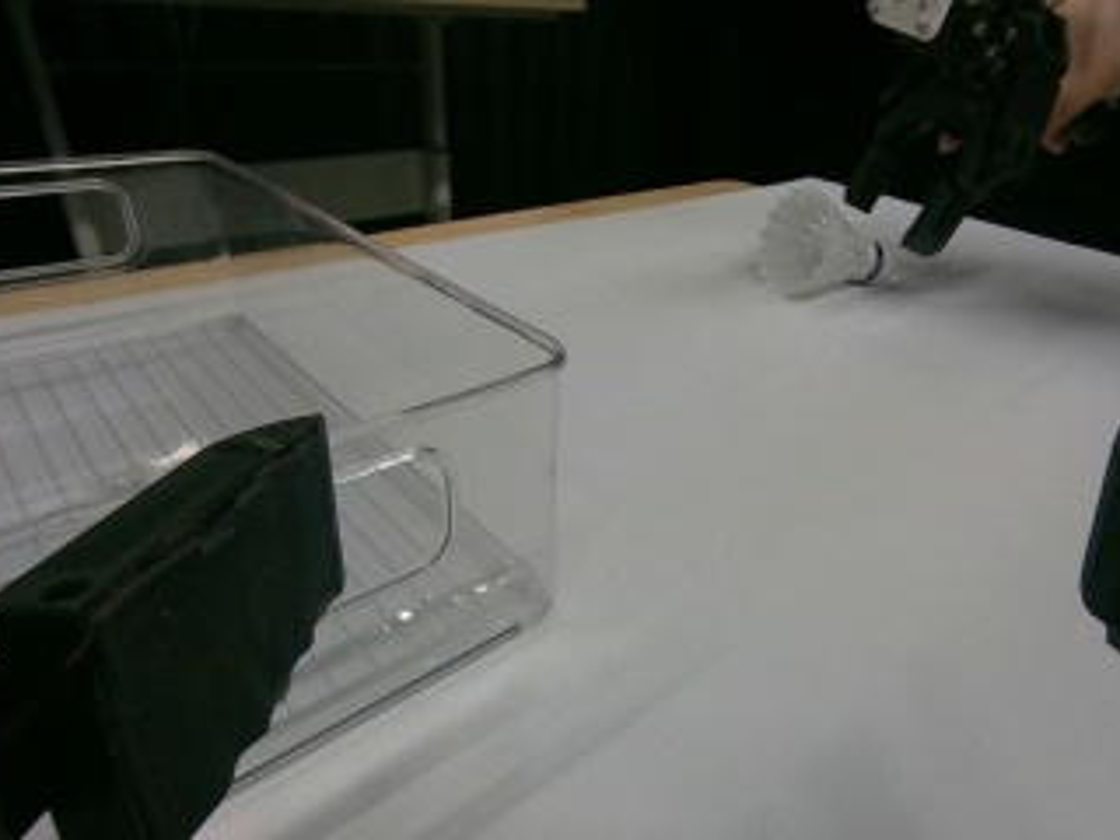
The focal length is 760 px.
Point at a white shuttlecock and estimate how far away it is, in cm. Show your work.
Position in the image: (817, 253)
Opposite edges: (785, 293), (850, 219)
Apparent span = sqrt((850 - 785)**2 + (293 - 219)**2) = 98 px
Actual span ~ 5.5 cm
Depth = focal length * actual span / apparent span = 760 * 5.5 / 98 = 42.7 cm
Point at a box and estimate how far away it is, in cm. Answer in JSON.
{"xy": [148, 309], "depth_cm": 34.9}
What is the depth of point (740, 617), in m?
0.215
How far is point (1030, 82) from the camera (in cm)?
38.3
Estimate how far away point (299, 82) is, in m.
1.600
